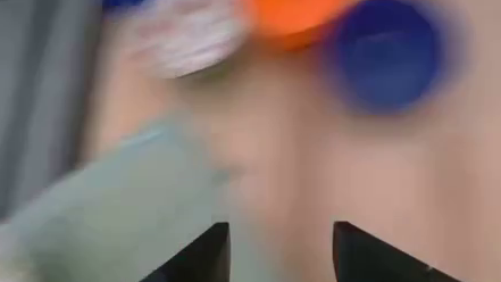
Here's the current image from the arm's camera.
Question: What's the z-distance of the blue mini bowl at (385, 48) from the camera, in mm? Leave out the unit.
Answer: 374

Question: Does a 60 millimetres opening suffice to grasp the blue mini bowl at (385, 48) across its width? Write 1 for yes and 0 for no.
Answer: 0

